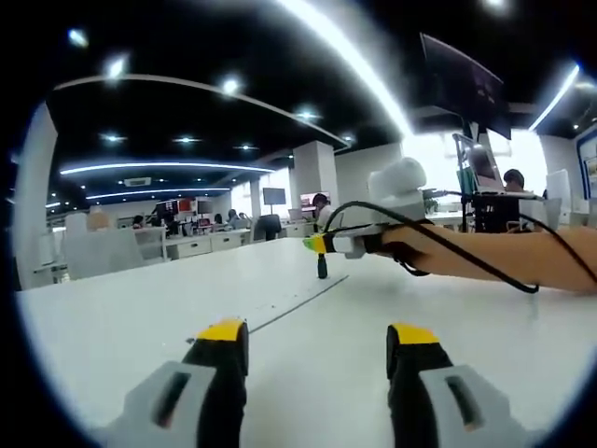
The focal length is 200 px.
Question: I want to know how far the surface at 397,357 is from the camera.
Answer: The z-distance from the camera to the surface at 397,357 is 7.4 cm.

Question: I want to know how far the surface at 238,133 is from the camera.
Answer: The z-distance from the camera to the surface at 238,133 is 375.4 cm.

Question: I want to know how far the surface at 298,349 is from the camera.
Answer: The z-distance from the camera to the surface at 298,349 is 15.3 cm.

